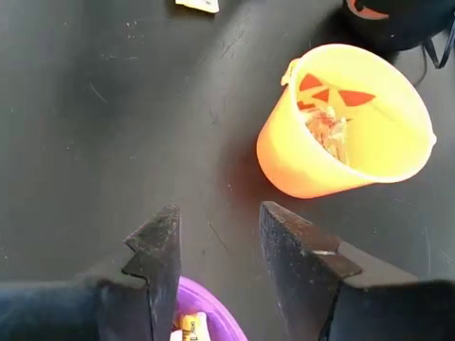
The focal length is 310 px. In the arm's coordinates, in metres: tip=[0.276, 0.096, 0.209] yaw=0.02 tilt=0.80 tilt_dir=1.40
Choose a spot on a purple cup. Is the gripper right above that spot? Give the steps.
Purple cup: pixel (195, 299)
Going straight down, the gripper lands at: (159, 274)
Gap right in the image ≈ 0.016 m
Gap up in the image ≈ -0.023 m
Image right, in the arm's axes = (cos(yaw), sin(yaw)) = (cos(0.02), sin(0.02)) = (1.000, 0.020)
Image up, in the arm's axes = (-sin(yaw), cos(yaw)) = (-0.020, 1.000)
Move = gap right * image right + gap up * image up = 0.016 * (1.000, 0.020) + (-0.023) * (-0.020, 1.000) = (0.016, -0.023) m
New position = tip + move = (0.276, 0.096) + (0.016, -0.023) = (0.292, 0.073) m
Distance to move = sqrt(0.016^2 + (-0.023)^2) = 0.028 m
Lined up (within 0.02 m)? 0.028 >= 0.02, so no
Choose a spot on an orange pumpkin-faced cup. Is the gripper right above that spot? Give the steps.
Orange pumpkin-faced cup: pixel (340, 79)
Going straight down, the gripper lands at: (159, 274)
Gap right in the image ≈ 0.182 m
Gap up in the image ≈ 0.199 m
Image right, in the arm's axes = (cos(yaw), sin(yaw)) = (cos(0.02), sin(0.02)) = (1.000, 0.020)
Image up, in the arm's axes = (-sin(yaw), cos(yaw)) = (-0.020, 1.000)
Move = gap right * image right + gap up * image up = 0.182 * (1.000, 0.020) + 0.199 * (-0.020, 1.000) = (0.178, 0.203) m
New position = tip + move = (0.276, 0.096) + (0.178, 0.203) = (0.454, 0.299) m
Distance to move = sqrt(0.178^2 + 0.203^2) = 0.270 m
Lined up (within 0.02 m)? 0.270 >= 0.02, so no
